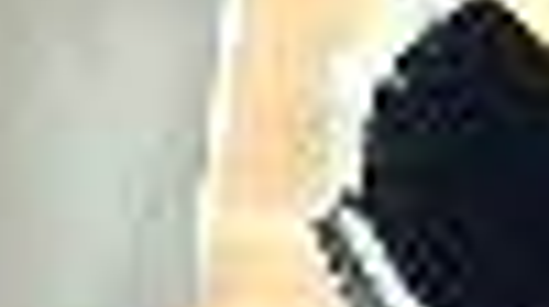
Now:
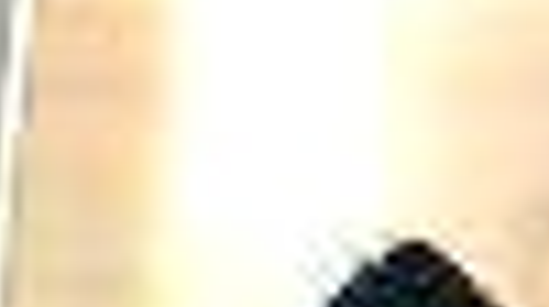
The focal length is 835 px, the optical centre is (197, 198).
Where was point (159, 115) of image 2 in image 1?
out of view
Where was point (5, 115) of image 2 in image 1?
out of view
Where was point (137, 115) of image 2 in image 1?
out of view
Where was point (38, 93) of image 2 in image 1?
out of view
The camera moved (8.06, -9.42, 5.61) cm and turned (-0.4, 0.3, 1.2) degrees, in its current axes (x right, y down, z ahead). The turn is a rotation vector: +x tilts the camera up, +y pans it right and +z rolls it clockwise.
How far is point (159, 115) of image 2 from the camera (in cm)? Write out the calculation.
Match in image 1: out of view, so can't triangulate
Depth ~ 26.8 cm
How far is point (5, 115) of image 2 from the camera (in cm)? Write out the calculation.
Match in image 1: out of view, so can't triangulate
Depth ~ 29.4 cm
